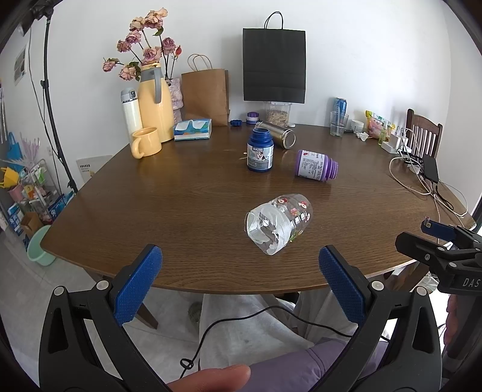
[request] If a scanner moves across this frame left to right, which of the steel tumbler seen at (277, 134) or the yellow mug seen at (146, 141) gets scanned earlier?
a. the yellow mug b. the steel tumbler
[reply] a
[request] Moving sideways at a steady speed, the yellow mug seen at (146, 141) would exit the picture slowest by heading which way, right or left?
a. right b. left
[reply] a
